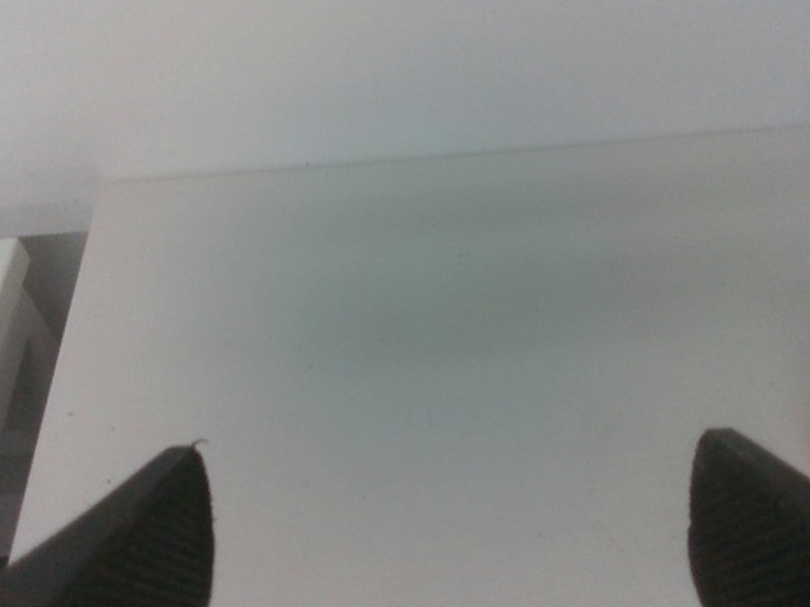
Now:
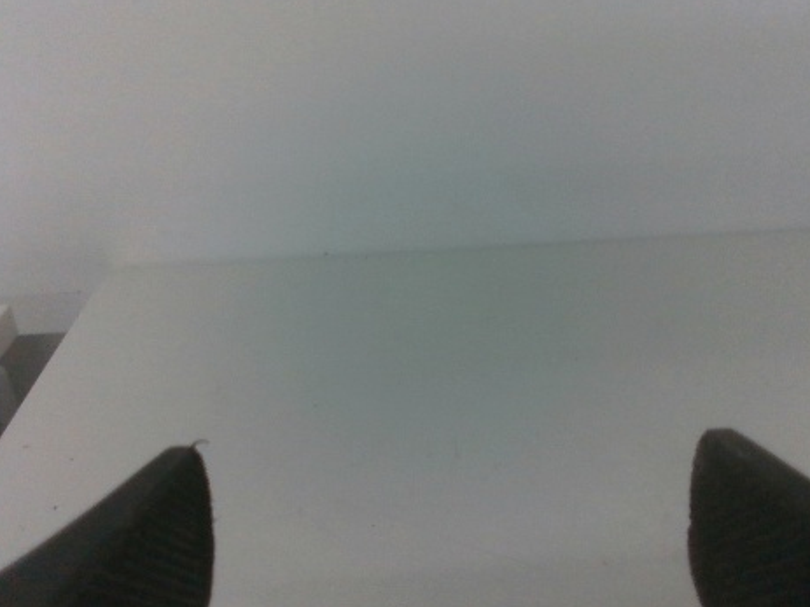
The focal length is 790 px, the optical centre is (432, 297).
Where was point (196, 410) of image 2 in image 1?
[210, 369]
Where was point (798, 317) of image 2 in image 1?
[737, 253]
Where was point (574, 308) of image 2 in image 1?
[538, 241]
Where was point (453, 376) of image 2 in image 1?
[429, 330]
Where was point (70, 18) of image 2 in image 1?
out of view
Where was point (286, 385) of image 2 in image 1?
[284, 340]
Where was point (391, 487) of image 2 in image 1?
[378, 454]
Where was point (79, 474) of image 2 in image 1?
[123, 442]
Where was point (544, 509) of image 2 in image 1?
[500, 477]
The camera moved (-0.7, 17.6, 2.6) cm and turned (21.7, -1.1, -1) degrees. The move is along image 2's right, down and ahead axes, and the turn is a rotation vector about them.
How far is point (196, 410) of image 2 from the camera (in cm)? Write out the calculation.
In image 1: (210, 369)
Lens distortion: small
Corrected for the turn = (210, 369) rotated by (-21.7, 1.1, 1) degrees = (198, 692)
Disparity in y = 692 - 410 = 282 px
Pixels from centre = 692 - 297 = 395 px
Depth = (focal length · move down - pixels from centre · move ahead) / disparity = (790 · 17.6 - 395 · 2.6) / 282 = (13904 - 1027) / 282 = 12877 / 282 = 45.7 cm
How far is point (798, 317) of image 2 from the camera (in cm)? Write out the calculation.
In image 1: (737, 253)
Lens distortion: small
Corrected for the turn = (737, 253) rotated by (-21.7, 1.1, 1) degrees = (770, 568)
Disparity in y = 568 - 317 = 251 px
Pixels from centre = 568 - 297 = 271 px
Depth = (focal length · move down - pixels from centre · move ahead) / disparity = (790 · 17.6 - 271 · 2.6) / 251 = (13904 - 704.6) / 251 = 13199.4 / 251 = 52.6 cm
